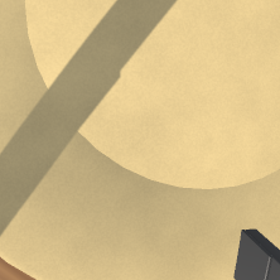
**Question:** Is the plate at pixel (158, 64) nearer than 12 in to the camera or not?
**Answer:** Yes.

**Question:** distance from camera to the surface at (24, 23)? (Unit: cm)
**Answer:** 11.4 cm.

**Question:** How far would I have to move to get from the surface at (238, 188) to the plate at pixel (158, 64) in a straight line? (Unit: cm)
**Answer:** 5.7 cm.

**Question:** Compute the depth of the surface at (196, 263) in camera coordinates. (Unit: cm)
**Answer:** 13.6 cm.

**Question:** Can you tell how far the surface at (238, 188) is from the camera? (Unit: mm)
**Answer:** 141 mm.

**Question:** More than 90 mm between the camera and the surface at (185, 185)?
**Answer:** Yes.

